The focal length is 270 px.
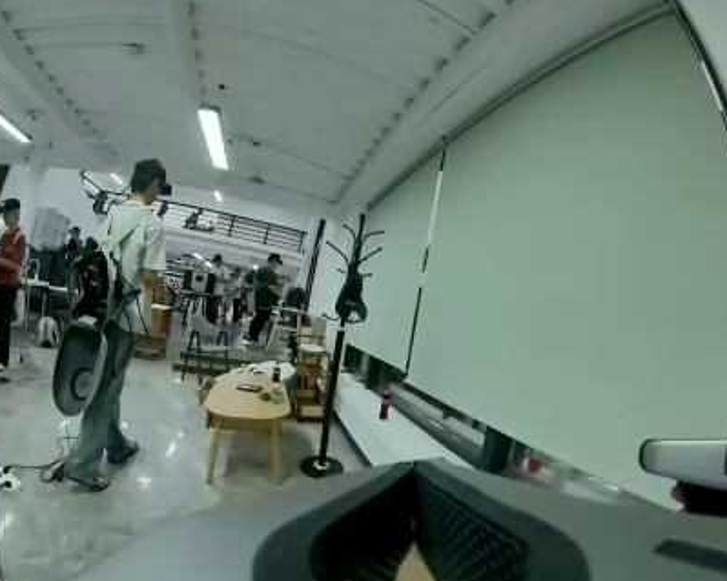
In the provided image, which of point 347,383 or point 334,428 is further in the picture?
point 347,383

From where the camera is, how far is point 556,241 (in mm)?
956

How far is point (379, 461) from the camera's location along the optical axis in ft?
5.114

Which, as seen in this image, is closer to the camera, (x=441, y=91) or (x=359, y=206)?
(x=441, y=91)

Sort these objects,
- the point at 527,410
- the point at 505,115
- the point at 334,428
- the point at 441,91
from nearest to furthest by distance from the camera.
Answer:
the point at 527,410
the point at 505,115
the point at 441,91
the point at 334,428

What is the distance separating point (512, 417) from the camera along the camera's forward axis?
94.6 cm

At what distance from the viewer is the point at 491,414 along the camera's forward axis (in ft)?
3.472

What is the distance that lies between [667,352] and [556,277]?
0.501 metres

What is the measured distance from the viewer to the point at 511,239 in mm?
1208

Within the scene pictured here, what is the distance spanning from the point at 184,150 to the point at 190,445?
3.633 meters

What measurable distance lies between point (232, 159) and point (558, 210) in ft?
12.986

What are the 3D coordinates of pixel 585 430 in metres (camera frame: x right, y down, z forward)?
(0.724, 0.451, 0.648)

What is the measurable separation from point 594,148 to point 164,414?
3.308 metres

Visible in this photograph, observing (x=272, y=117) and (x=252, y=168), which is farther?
(x=252, y=168)

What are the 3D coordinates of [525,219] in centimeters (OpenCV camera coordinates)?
(73.7, -35.4, 114.1)

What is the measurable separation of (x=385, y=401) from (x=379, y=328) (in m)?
0.785

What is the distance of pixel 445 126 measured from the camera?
1.982 m

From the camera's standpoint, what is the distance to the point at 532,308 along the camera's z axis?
99.7 cm

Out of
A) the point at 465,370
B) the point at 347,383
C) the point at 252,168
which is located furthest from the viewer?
the point at 252,168

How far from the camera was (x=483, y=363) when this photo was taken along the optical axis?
1.188 m

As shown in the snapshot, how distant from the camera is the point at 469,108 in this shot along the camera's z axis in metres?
1.725

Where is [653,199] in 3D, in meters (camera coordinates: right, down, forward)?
(0.918, -0.347, 0.599)

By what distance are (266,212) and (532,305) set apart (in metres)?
5.482
